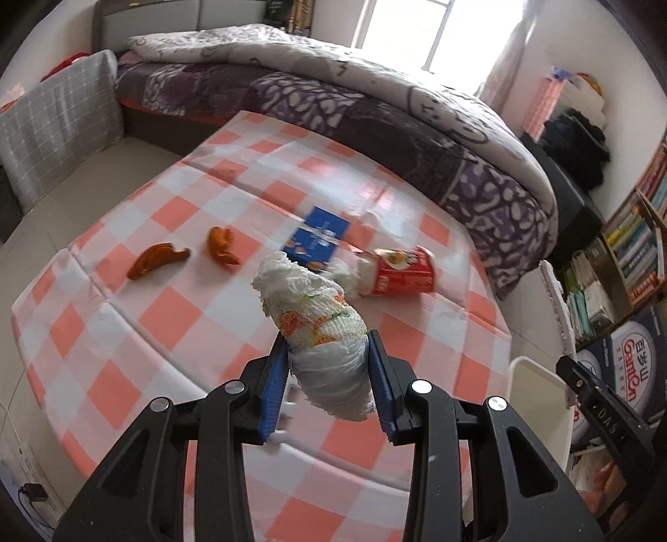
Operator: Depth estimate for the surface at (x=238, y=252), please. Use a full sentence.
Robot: In this image, the depth of the surface at (x=238, y=252) is roughly 30.5 cm.
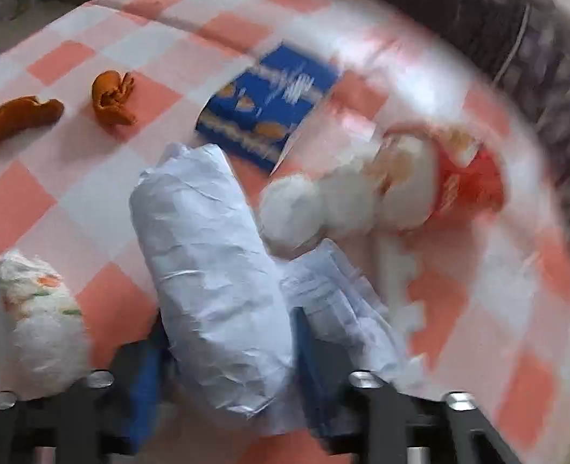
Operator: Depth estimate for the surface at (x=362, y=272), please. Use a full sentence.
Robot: In this image, the depth of the surface at (x=362, y=272) is roughly 17.8 cm.
